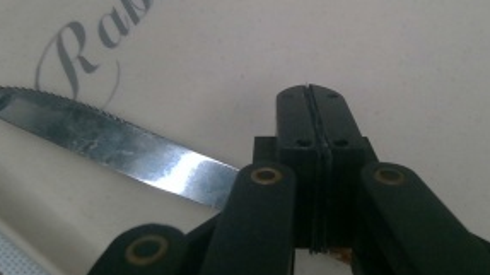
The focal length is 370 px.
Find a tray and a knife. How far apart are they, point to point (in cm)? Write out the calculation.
Tray: at (157, 4), depth ≈ 13.6 cm
Knife: at (72, 125), depth ≈ 12.1 cm
Difference across the image ≈ 4.9 cm
Depth difference = 13.6 − 12.1 = 1.5 cm
Total distance = √(difference across the image² + depth difference²) = √(4.9² + 1.5²) = 5.1 cm
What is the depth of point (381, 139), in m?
0.124
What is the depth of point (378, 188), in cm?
6.8
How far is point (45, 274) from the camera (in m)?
0.112
